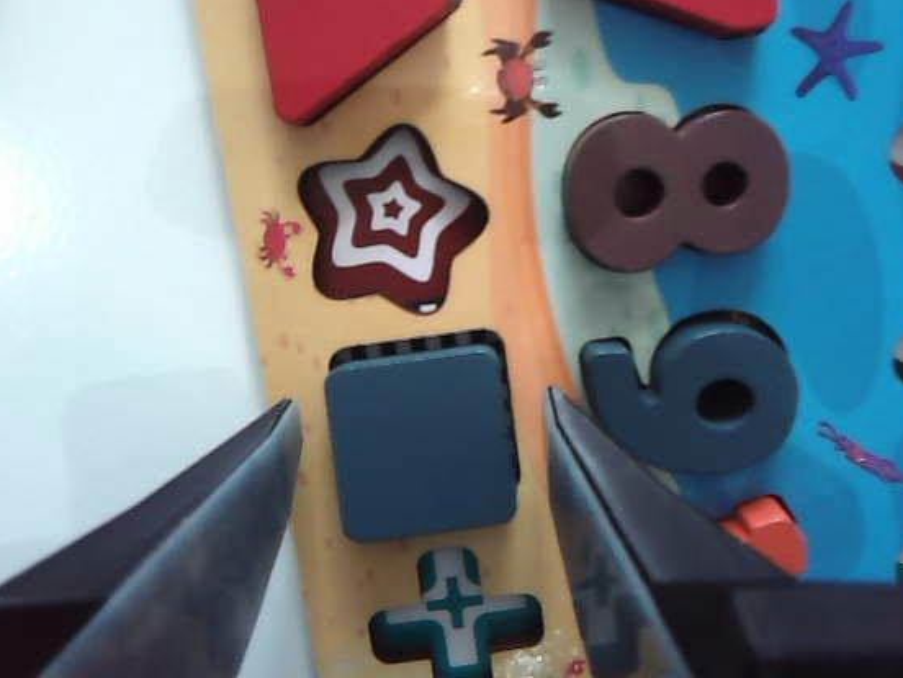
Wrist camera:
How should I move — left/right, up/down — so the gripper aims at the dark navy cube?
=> 1mm right, 5mm down.
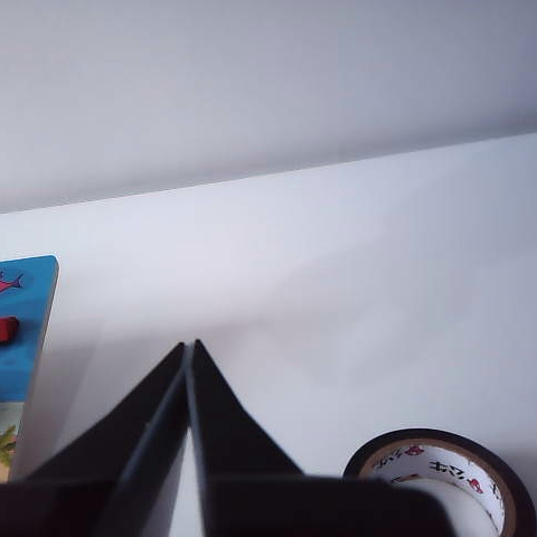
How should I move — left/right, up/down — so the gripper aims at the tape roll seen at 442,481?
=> 95mm right, 80mm down.
